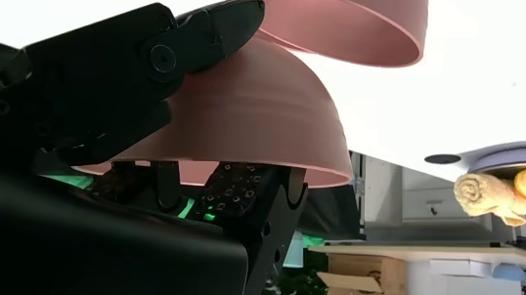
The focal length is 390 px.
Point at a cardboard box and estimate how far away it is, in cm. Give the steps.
Position in the image: (374, 280)
Edge pixels: (327, 285), (407, 289)
Size in the image = sqrt((407 - 327)^2 + (289 - 285)^2) = 80 px
True size: about 39.1 cm
Depth = focal length * true size / size in the image = 390 * 39.1 / 80 = 190.6 cm
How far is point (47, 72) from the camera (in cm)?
7.7
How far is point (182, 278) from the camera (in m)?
0.081
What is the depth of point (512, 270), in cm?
150.4
